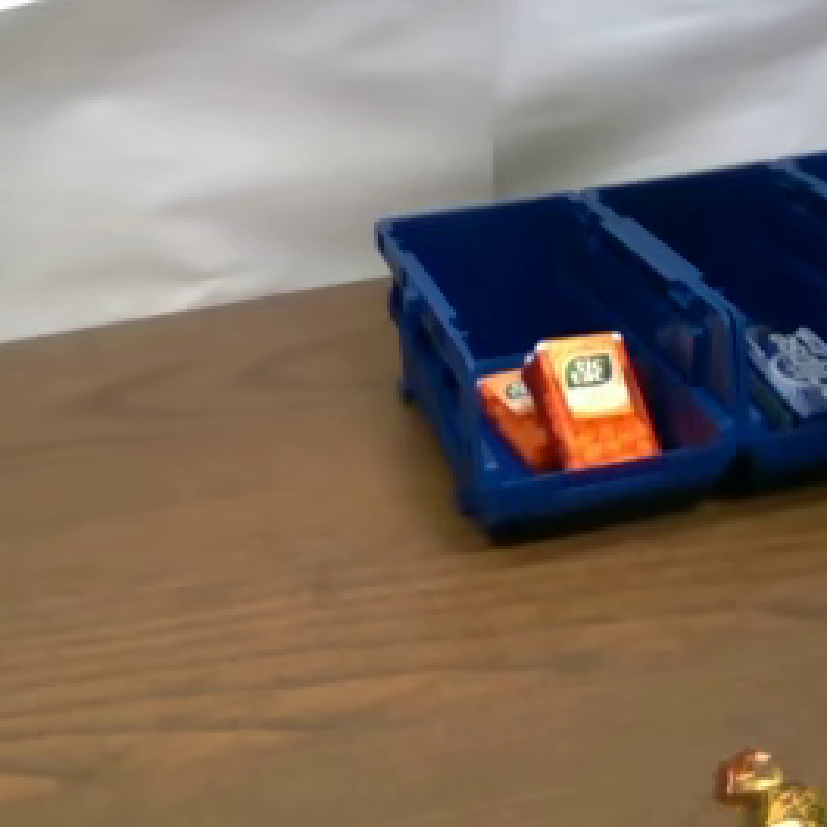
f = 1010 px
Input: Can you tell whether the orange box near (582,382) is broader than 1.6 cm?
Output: yes
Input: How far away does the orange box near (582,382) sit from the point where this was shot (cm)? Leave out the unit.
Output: 39.5
